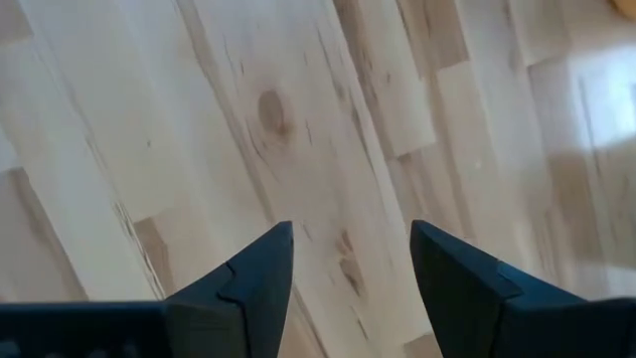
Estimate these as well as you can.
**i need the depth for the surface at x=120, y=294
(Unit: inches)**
approximately 8.5 in

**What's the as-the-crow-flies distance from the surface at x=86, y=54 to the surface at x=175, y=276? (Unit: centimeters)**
approximately 15.1 cm

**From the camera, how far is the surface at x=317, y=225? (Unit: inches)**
approximately 9.3 in

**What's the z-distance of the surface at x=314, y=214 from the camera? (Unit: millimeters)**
approximately 234 mm

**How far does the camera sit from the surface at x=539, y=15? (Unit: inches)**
approximately 9.8 in

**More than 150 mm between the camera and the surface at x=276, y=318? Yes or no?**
no

